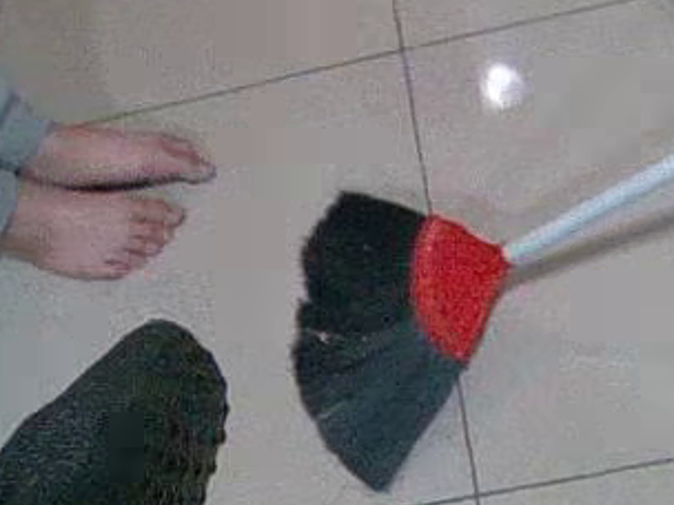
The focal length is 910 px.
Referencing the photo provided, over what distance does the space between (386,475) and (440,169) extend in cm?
33.9

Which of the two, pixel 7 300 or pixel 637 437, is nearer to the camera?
pixel 637 437

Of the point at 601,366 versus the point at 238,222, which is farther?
the point at 238,222

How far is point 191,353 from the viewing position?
0.322ft

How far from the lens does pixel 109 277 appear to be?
100.9 centimetres

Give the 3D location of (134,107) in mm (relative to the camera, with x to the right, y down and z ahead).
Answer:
(-242, -174, 1140)

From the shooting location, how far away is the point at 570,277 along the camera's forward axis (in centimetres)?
84.5

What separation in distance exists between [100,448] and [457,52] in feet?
3.327

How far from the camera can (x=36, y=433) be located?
0.265ft

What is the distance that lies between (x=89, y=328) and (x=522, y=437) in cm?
47.2

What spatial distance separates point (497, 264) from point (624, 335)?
0.436 ft

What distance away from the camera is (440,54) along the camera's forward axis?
1.056 meters

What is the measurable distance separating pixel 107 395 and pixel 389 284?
2.563ft

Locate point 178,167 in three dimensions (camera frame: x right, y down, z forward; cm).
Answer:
(-17.2, -9.3, 103.5)

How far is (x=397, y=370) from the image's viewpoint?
0.816 metres

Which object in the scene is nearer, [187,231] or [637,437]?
[637,437]

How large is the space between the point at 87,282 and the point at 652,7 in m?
0.696

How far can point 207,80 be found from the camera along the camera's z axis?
113.3cm

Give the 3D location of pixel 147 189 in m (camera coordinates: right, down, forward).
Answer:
(-0.213, -0.071, 1.070)

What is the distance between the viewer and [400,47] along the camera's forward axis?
1078 millimetres

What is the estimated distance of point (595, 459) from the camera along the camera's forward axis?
751 millimetres
